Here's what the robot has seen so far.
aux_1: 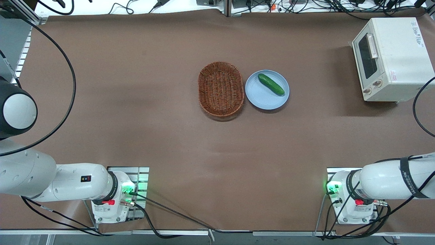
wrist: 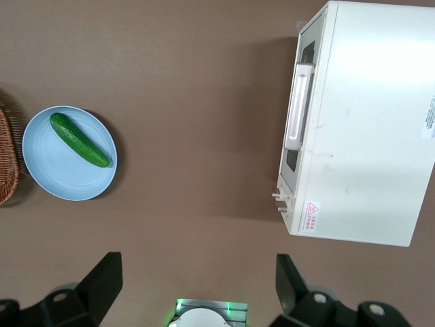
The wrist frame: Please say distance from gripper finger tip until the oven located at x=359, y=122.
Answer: 33.9 cm.
